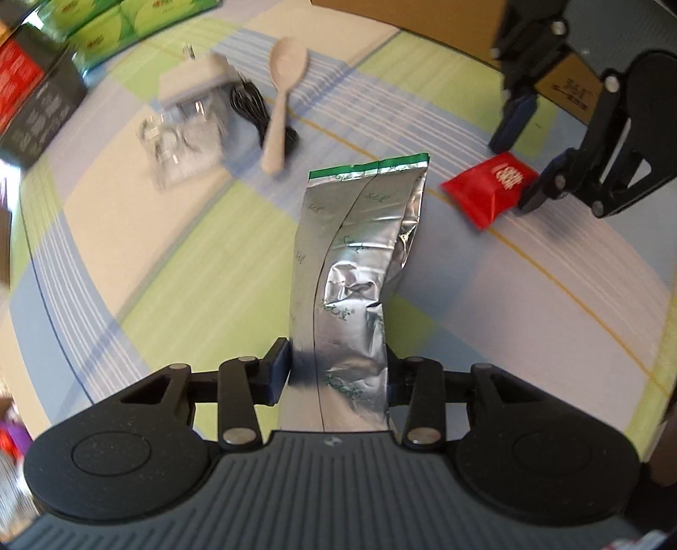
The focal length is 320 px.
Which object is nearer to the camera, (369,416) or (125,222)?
(369,416)

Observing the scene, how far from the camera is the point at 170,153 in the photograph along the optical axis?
22.8 centimetres

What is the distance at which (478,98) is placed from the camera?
8.58 inches

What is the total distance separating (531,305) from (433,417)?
0.145 m

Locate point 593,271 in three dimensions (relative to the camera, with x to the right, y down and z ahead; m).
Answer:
(0.185, 0.001, 0.167)

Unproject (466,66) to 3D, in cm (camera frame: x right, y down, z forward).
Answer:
(12.5, -19.0, 23.0)

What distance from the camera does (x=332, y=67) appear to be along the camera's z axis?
24.4 cm

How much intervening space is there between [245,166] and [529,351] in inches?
9.27

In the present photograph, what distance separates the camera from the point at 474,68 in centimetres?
22.9

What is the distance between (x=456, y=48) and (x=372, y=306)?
11.02 inches

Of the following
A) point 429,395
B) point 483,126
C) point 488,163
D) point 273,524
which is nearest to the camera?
point 273,524

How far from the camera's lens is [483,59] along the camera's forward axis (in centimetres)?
22.5

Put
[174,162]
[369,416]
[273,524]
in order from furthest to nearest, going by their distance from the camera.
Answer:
[174,162] → [369,416] → [273,524]

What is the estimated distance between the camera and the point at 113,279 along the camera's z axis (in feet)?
0.694

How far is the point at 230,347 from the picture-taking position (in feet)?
0.616

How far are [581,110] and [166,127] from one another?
359 mm

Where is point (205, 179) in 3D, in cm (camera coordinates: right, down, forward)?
(-9.9, -7.0, 22.5)

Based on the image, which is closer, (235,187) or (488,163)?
(488,163)

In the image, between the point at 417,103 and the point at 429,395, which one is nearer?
the point at 429,395

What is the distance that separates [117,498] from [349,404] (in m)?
0.082

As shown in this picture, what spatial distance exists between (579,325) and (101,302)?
14.08 inches

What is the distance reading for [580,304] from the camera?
16.3 cm

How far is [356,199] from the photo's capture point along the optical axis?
144mm
